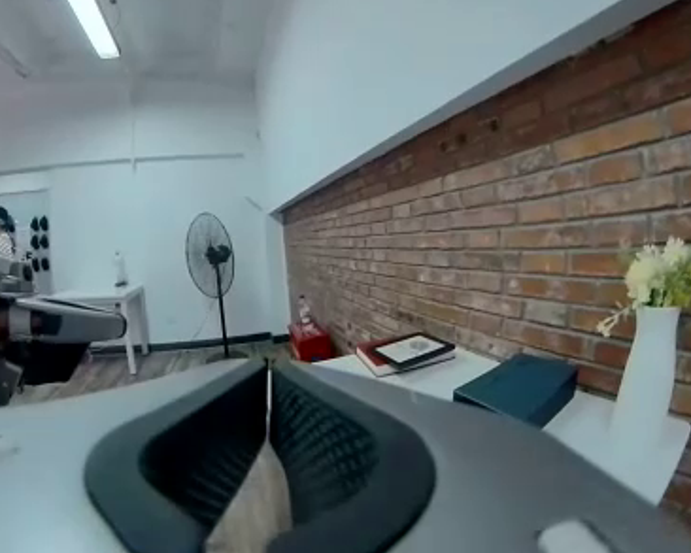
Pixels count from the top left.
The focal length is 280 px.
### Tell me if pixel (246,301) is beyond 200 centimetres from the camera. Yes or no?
yes

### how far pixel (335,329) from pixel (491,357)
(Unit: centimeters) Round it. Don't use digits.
one hundred twenty-one centimetres

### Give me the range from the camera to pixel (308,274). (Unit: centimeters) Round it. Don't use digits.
two hundred thirty-two centimetres

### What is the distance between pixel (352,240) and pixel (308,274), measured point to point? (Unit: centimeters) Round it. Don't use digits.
eighty-seven centimetres

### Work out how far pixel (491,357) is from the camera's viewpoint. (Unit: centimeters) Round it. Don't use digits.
eighty-one centimetres

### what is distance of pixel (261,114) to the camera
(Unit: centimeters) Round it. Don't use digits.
two hundred fifty-seven centimetres

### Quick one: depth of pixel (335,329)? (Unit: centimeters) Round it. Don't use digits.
one hundred ninety-two centimetres

